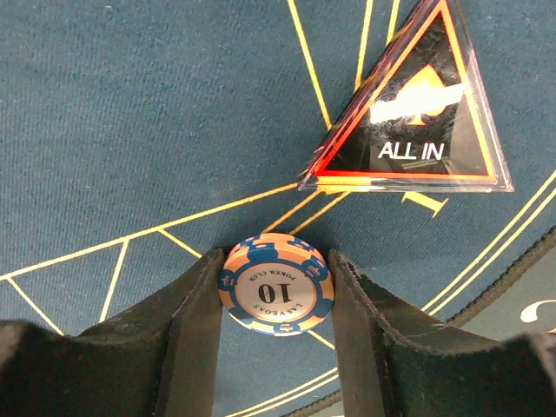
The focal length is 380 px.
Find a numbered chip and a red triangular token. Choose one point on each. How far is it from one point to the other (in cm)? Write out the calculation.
Numbered chip: pixel (275, 285), depth ≈ 13.1 cm
Red triangular token: pixel (409, 122), depth ≈ 11.2 cm
Difference across the image ≈ 6.6 cm
Depth difference = 13.1 - 11.2 = 1.9 cm
Total distance = √(difference across the image² + depth difference²) = √(6.6² + 1.9²) = 6.9 cm
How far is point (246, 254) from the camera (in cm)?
12.9
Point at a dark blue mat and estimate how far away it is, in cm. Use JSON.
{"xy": [36, 130], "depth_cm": 12.2}
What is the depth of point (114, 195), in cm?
13.5
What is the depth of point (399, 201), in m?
0.135
